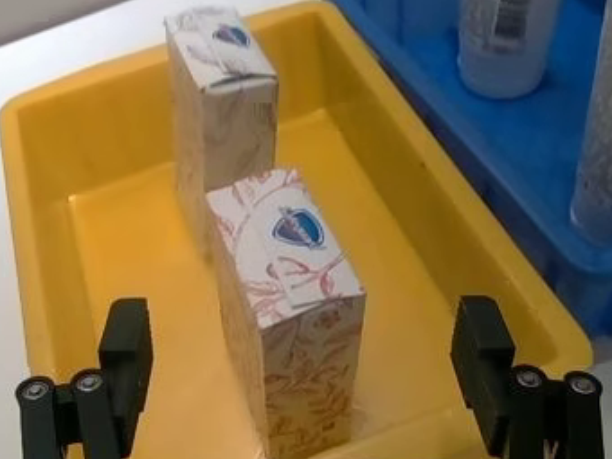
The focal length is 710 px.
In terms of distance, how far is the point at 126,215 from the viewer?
14.66 inches

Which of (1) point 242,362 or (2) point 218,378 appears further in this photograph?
(2) point 218,378

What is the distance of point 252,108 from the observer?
11.25 inches

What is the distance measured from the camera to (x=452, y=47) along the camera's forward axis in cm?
42.7

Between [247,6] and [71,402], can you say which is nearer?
[71,402]

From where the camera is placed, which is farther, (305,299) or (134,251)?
(134,251)

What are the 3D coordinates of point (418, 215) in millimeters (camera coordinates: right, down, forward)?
(50, -6, 316)

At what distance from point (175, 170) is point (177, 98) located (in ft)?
0.18

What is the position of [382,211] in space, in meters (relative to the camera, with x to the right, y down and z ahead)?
(0.038, -0.009, 0.356)

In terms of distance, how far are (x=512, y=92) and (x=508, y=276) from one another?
0.17 metres

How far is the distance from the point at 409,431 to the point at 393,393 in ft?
0.26

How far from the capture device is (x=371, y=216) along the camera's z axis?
0.35 meters

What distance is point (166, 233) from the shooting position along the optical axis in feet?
1.19

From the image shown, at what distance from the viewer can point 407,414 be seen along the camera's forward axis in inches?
11.35

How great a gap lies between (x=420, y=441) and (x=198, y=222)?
0.545 ft

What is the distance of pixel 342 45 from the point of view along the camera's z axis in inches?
13.30

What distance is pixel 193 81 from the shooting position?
0.28 metres
